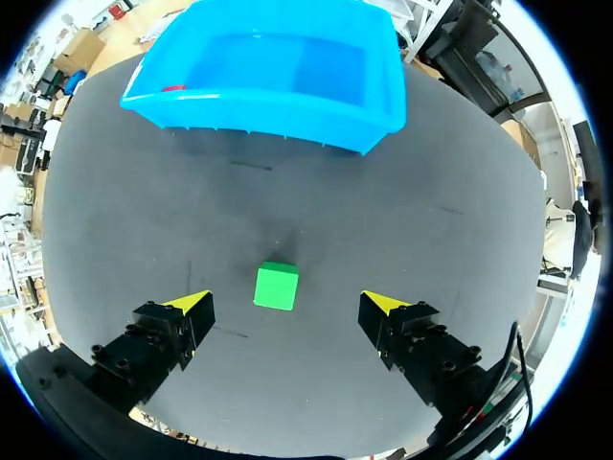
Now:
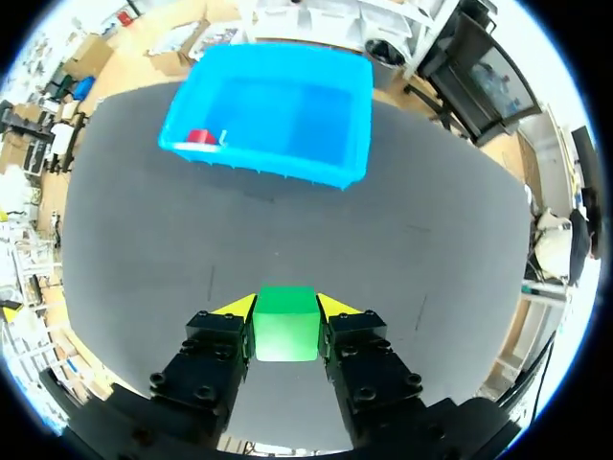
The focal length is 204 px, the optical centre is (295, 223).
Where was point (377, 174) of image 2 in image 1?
[403, 140]
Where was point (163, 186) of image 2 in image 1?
[132, 162]
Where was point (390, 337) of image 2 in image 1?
hidden
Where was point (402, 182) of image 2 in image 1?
[432, 152]
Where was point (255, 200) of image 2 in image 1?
[244, 171]
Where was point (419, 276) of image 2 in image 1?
[451, 268]
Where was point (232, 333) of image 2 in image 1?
on the gripper
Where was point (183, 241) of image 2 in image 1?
[154, 231]
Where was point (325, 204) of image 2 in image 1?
[340, 174]
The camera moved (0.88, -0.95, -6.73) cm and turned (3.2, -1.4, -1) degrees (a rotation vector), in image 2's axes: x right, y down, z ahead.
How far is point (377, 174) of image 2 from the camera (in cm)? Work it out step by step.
In image 1: (403, 140)
Lens distortion: too large to triangulate
Depth by eye: about 23.8 cm
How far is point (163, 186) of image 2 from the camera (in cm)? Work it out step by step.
In image 1: (132, 162)
Lens distortion: too large to triangulate
Depth by eye: about 24.5 cm
